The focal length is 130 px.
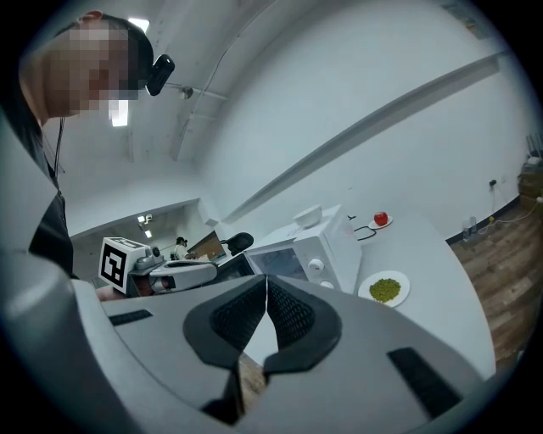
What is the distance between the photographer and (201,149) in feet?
7.847

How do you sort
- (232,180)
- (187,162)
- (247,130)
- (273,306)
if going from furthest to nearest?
(187,162) > (232,180) > (247,130) > (273,306)

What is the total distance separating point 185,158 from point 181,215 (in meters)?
2.529

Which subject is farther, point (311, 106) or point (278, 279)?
point (311, 106)

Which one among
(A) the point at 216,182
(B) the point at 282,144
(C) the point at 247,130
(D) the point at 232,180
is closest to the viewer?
(B) the point at 282,144

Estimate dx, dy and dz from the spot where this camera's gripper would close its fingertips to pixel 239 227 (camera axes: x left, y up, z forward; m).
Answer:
(0.586, -0.216, 2.416)

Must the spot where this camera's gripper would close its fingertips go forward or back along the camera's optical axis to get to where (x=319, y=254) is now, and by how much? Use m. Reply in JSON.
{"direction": "forward", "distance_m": 0.195}

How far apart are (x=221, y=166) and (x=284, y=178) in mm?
1212

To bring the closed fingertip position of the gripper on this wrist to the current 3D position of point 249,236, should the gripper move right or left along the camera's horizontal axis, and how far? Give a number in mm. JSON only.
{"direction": "left", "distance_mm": 156}

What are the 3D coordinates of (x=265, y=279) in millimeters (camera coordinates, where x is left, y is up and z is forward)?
(4, -57, 106)

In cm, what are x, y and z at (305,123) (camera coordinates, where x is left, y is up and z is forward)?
(-36.6, 91.2, 110.7)

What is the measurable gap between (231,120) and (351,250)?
219.8 cm

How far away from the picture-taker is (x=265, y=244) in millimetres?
496

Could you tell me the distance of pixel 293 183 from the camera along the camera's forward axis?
154.8 centimetres

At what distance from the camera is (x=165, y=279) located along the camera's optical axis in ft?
0.468

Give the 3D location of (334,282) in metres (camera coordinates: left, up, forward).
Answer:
(-0.172, -0.181, 0.295)

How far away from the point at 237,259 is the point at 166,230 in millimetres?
5455

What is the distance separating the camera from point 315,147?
114.1 centimetres

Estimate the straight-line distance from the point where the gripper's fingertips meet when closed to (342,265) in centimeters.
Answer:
31.6

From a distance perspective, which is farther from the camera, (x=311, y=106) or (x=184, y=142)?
(x=184, y=142)

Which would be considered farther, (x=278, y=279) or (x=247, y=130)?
(x=247, y=130)

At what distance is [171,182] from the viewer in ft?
7.403

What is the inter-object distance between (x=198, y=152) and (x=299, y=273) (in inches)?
119.99

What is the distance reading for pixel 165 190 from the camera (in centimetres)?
211.4

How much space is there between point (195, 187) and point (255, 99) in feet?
7.015

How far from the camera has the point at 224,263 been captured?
0.533 meters

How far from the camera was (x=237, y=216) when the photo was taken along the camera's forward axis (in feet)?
8.021
